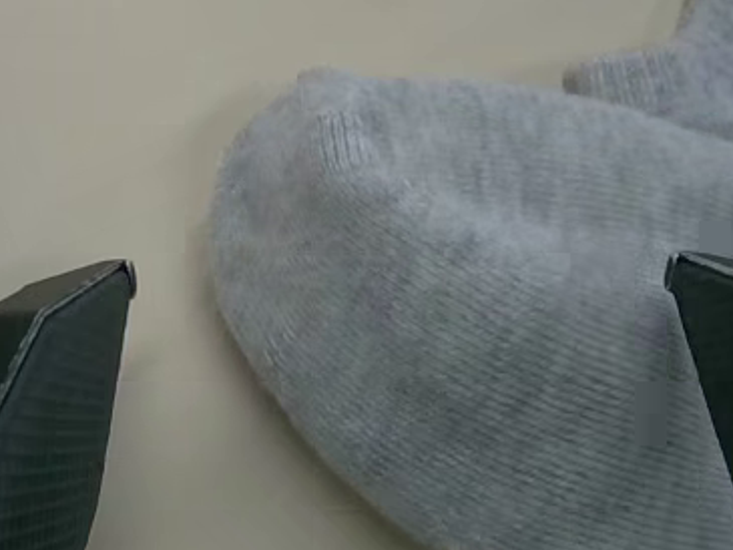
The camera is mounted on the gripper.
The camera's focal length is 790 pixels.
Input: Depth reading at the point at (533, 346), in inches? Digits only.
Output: 3.8
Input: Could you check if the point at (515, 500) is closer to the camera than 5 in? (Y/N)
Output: Y
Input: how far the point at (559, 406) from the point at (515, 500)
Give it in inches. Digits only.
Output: 0.5
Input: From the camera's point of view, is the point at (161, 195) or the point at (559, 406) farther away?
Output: point at (161, 195)
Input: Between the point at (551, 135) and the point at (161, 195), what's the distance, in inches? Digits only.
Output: 2.4
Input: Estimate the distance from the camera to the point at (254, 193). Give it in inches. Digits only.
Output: 4.5
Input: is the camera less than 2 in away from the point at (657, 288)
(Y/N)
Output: N
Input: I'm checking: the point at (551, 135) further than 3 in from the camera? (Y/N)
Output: Y
